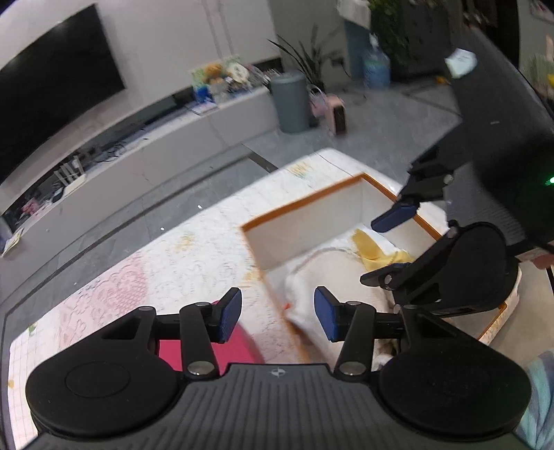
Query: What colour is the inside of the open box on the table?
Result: The inside of the open box is white.
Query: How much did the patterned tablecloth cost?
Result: I can't tell what the tablecloth cost from a photo.
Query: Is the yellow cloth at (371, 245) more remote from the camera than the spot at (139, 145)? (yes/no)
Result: No.
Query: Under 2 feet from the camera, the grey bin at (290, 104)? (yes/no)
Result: No.
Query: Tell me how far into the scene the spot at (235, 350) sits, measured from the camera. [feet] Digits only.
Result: 0.7
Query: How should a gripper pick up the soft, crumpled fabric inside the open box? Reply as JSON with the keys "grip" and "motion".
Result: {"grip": "pinch a fold of the fabric gently but firmly", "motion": "lift slowly straight up so it clears the sides of the box"}
